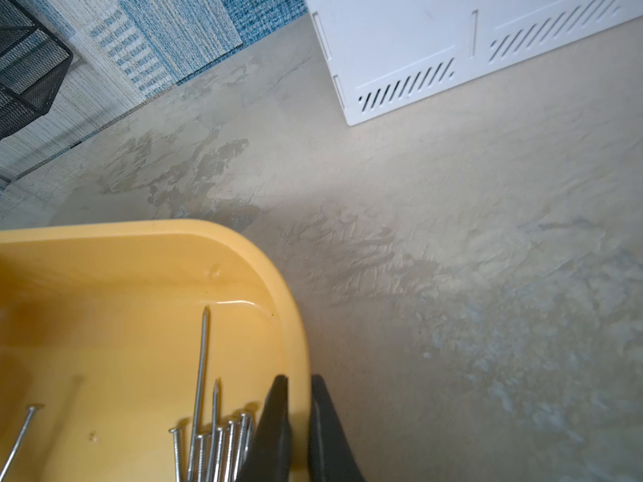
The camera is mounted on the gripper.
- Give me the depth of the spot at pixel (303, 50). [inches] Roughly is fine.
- 11 inches
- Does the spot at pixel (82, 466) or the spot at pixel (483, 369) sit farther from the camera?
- the spot at pixel (82, 466)
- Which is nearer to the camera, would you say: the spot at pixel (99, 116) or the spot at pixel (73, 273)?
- the spot at pixel (73, 273)
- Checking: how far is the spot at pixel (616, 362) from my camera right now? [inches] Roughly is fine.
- 4 inches
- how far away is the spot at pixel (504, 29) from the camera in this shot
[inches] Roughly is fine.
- 6 inches
